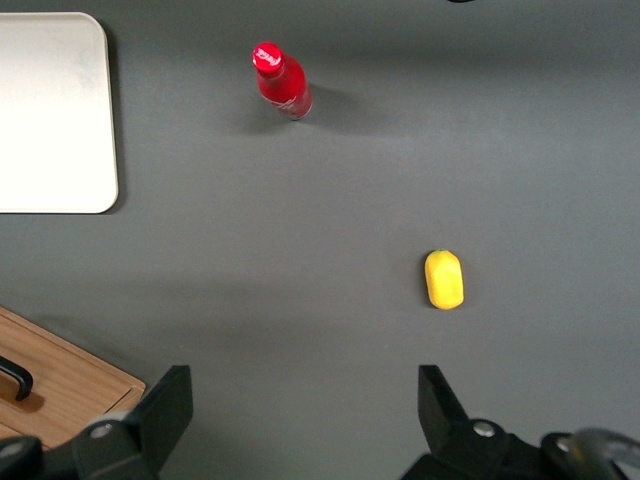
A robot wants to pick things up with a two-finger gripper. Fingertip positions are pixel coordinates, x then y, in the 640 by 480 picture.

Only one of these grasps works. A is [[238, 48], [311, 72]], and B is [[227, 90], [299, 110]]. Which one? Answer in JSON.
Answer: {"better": "A", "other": "misses"}

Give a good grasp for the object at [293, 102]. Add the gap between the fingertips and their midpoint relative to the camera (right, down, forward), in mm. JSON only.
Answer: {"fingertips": [[252, 87], [298, 59]], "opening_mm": 52, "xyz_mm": [-48, -160, 369]}

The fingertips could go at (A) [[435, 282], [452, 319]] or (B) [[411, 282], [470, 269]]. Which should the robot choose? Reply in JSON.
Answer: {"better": "B", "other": "finger_hits_object"}

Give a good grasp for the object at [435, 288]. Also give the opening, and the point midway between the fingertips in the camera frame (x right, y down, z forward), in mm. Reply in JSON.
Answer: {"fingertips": [[417, 281], [464, 275]], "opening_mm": 65, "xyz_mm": [162, 53, 538]}

